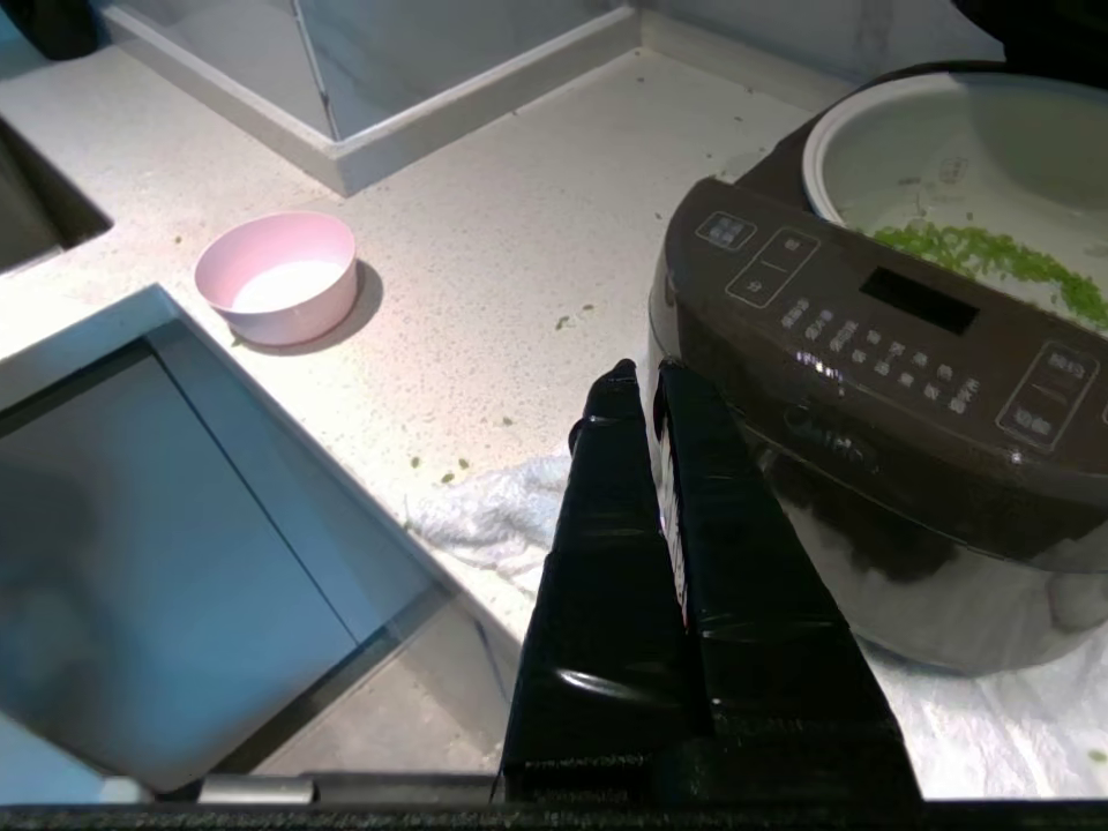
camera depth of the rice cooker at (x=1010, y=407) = 9.8 in.
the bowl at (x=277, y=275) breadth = 4.7 in.
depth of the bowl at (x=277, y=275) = 23.6 in.
